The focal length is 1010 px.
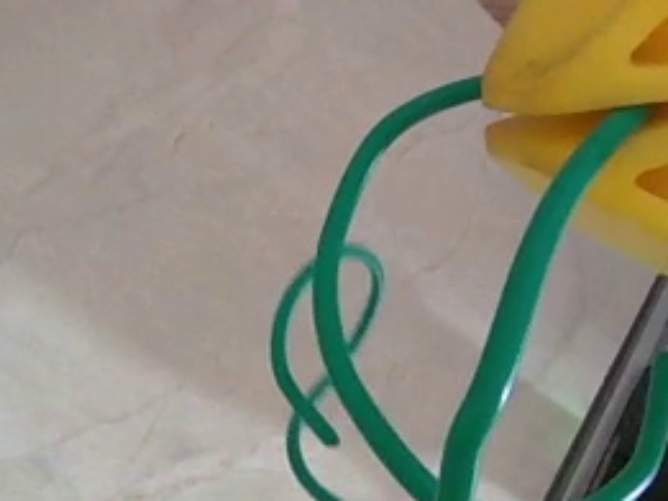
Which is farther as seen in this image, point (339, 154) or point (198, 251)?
point (339, 154)

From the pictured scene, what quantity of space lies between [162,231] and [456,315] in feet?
0.53

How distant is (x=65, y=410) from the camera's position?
374 mm

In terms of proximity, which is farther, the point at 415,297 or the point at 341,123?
the point at 341,123

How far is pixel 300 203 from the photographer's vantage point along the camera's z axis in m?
0.49

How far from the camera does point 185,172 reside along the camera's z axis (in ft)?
1.52

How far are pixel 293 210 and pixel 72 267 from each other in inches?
4.75

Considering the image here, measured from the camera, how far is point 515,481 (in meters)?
0.48

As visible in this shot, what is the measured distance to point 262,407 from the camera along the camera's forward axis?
16.61 inches

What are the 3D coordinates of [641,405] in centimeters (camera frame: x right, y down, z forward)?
(17.2, 8.7, 55.3)

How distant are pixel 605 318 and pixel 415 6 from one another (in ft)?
0.76

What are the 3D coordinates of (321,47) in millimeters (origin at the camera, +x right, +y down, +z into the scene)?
(-7, -115, 565)

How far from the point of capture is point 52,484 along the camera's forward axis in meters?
0.36

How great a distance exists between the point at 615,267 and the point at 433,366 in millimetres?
192

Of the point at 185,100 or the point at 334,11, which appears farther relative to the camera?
the point at 334,11

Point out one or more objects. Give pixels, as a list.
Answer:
- cable (505,331)

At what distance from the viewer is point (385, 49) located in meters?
0.60

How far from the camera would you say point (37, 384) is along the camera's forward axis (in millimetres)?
374
